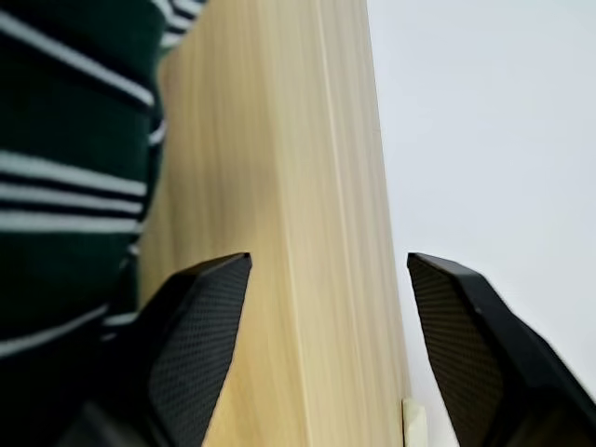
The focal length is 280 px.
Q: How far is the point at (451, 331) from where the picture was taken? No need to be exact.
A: 7 centimetres
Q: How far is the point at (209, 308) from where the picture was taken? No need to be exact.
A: 7 centimetres
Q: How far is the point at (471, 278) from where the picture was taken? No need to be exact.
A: 7 centimetres
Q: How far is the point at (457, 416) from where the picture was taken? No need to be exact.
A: 7 centimetres
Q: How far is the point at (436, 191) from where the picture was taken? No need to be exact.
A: 51 centimetres
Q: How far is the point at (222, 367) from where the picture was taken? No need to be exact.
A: 7 centimetres
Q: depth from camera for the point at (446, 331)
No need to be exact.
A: 7 centimetres
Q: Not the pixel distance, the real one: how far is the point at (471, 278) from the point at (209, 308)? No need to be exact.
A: 6 centimetres
